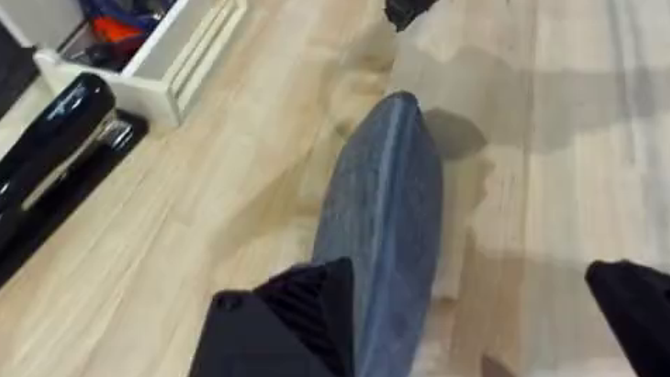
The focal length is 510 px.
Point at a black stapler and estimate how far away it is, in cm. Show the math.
Pixel: (82, 135)
Opposite edges: (3, 159), (64, 217)
Span in the image = sqrt((64 - 3)^2 + (217 - 159)^2) = 84 px
Actual span: about 5.7 cm
Distance from the camera = focal length * actual span / span in the image = 510 * 5.7 / 84 = 34.6 cm
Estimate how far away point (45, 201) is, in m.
0.380
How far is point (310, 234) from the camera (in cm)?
39.1
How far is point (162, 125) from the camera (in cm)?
44.6
